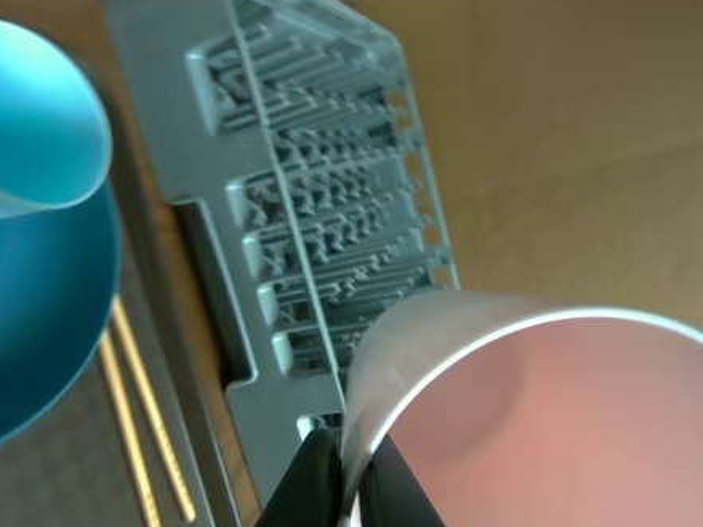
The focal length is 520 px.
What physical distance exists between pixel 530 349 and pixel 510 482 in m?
0.039

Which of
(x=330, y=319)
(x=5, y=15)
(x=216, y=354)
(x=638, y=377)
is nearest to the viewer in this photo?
(x=638, y=377)

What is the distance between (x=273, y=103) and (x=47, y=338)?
0.361 metres

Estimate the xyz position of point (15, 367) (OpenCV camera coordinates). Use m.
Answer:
(-0.162, 0.050, 0.247)

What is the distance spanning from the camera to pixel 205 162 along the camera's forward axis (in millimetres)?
379

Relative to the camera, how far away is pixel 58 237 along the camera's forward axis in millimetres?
282

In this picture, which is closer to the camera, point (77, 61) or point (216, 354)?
point (77, 61)

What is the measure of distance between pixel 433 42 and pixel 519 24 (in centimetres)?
14.5

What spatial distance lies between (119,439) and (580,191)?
0.828m

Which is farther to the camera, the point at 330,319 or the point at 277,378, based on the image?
the point at 330,319

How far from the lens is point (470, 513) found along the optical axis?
143mm

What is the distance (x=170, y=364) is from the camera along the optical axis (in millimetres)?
366

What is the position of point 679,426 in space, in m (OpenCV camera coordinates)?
(0.074, 0.037, 0.117)

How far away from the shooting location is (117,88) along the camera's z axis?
377mm

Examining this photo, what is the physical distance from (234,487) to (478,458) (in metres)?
0.316

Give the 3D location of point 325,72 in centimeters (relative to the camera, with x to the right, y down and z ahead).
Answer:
(-3.4, -24.6, 67.6)

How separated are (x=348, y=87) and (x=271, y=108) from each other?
0.796 ft

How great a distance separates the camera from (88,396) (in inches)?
12.08

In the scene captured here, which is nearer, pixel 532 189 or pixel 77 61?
pixel 77 61

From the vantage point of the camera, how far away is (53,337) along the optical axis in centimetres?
26.1

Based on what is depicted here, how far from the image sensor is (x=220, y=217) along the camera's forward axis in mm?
386

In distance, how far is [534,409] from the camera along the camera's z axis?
5.66 inches

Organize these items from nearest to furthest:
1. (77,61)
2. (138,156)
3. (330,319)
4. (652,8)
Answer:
(77,61) → (138,156) → (330,319) → (652,8)
